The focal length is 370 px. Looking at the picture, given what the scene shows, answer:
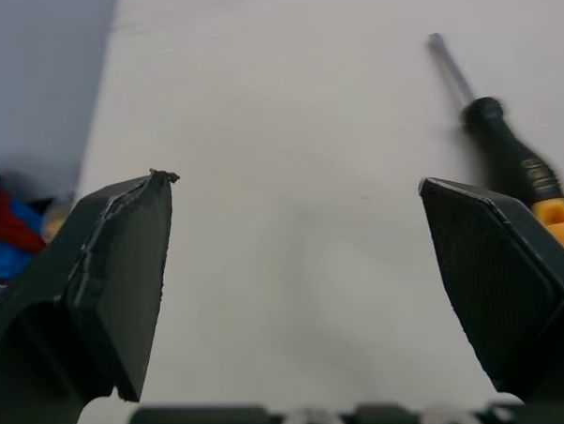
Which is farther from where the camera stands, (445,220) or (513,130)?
(513,130)

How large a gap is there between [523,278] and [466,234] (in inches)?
0.69

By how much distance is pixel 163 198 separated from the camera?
9.3 cm

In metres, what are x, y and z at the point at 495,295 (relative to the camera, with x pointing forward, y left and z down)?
(0.068, -0.040, 0.015)

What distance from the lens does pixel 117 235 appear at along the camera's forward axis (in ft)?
0.20

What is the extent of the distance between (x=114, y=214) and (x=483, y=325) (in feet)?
0.24

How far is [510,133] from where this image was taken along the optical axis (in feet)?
0.66

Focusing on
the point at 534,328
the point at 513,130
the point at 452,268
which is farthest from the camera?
the point at 513,130

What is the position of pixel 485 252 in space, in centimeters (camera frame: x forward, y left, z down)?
(7.1, -4.0, 0.8)

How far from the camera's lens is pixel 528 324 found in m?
0.06

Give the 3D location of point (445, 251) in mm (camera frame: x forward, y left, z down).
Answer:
(88, -39, 10)

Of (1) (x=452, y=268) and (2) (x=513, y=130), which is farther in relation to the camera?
(2) (x=513, y=130)

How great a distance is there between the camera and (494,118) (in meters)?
0.21

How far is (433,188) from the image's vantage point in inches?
3.76

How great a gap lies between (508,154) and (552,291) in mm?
162

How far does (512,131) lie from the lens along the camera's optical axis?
0.20 m

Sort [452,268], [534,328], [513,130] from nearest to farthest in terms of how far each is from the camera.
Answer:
[534,328] → [452,268] → [513,130]

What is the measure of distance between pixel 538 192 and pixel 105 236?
0.19 m

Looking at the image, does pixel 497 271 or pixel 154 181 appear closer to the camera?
pixel 497 271

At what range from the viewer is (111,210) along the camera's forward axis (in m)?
0.07

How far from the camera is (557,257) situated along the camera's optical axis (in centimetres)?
6.0

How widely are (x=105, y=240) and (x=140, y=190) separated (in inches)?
0.78

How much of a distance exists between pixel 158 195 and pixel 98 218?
24 mm
